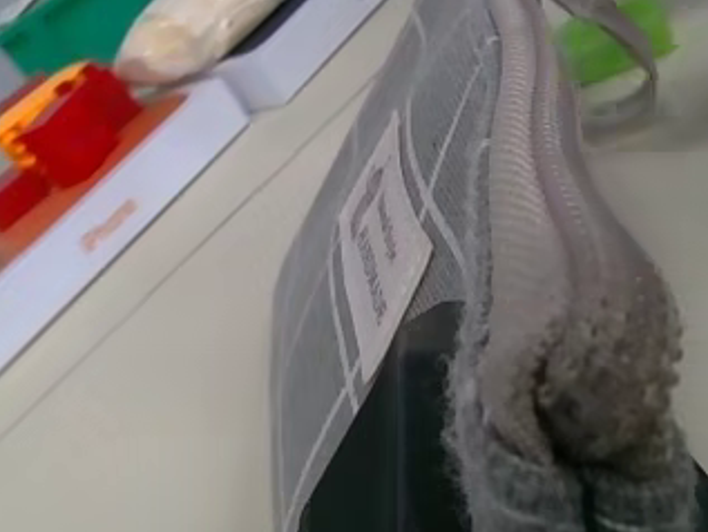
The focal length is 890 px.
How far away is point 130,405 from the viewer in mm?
277

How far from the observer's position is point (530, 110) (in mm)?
86

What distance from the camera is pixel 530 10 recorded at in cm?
11.4

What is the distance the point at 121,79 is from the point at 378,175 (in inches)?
12.74

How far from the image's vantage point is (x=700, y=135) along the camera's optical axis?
211 millimetres

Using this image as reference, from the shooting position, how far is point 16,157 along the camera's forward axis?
0.431m

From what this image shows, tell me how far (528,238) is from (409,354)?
16 mm

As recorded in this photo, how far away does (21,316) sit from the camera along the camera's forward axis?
0.363m

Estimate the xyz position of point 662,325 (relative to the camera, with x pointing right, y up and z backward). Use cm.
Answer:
(2.1, -0.4, -5.9)

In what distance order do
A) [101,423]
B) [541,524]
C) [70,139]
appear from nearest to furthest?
1. [541,524]
2. [101,423]
3. [70,139]

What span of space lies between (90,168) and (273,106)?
3.48 inches

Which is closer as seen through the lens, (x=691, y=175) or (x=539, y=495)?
(x=539, y=495)

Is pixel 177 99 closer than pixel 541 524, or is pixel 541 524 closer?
pixel 541 524

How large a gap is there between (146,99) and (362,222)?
0.328 meters

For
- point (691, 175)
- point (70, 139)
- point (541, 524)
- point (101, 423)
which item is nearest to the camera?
point (541, 524)

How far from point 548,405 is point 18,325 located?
339 mm

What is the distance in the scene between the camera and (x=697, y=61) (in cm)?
23.7

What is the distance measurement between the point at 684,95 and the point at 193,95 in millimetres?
249

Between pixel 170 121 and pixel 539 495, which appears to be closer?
pixel 539 495

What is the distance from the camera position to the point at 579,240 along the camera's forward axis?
66 millimetres

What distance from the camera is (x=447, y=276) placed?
0.109 meters

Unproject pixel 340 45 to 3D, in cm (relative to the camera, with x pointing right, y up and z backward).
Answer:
(-0.7, 10.8, -43.5)

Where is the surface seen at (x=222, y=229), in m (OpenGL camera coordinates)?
(-0.051, 0.014, -0.348)
